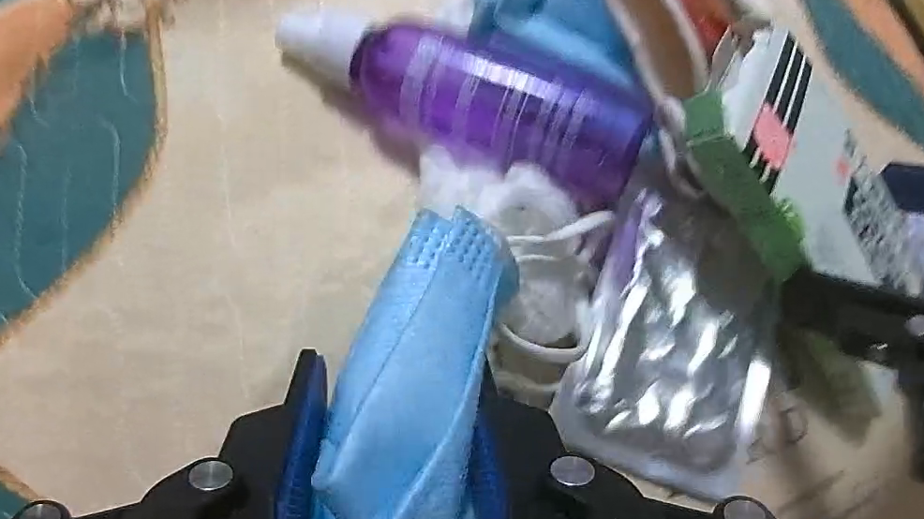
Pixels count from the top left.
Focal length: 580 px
[request] Applying a synthetic depth-of-field filter focused right near the lens, which would lose more detail, the blue face mask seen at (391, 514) or the purple bottle seen at (499, 109)?
[reply] the purple bottle
[request] By the rule that equal-sized things look smaller with distance, which of two equal-sized objects at these positions would seem smallest, the blue face mask or the purple bottle seen at (499, 109)?
[reply] the purple bottle
